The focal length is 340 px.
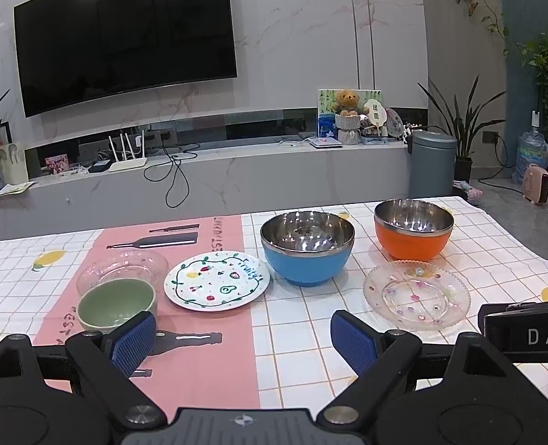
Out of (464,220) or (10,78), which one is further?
(10,78)

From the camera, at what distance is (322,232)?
47.4cm

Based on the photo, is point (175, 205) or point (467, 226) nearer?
point (467, 226)

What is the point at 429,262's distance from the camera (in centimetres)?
47.1

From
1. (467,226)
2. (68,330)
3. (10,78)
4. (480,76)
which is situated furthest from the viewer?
(480,76)

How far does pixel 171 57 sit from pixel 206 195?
73.0 cm

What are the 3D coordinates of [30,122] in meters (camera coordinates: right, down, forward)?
(-1.416, -0.614, 1.543)

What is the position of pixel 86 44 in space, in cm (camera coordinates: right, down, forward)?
(-93.7, -94.0, 136.4)

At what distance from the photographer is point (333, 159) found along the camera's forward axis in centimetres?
163.9

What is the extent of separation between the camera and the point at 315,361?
316 mm

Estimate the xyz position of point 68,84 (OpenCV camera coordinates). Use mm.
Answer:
(-1062, -747, 1434)

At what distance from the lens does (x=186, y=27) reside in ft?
4.667

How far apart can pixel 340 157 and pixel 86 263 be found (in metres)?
1.360

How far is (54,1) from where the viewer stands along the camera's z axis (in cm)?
121.7

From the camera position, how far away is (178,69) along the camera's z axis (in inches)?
59.35

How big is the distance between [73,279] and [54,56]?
156.0 cm

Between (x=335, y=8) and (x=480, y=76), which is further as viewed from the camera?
(x=480, y=76)

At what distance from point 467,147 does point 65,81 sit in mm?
2306

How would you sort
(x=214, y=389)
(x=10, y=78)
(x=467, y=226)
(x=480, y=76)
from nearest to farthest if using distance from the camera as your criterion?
(x=214, y=389) < (x=467, y=226) < (x=10, y=78) < (x=480, y=76)

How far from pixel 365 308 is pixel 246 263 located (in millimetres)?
185

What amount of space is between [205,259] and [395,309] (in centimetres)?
28.0

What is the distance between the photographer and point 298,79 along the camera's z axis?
169.6cm

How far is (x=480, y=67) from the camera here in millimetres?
1745
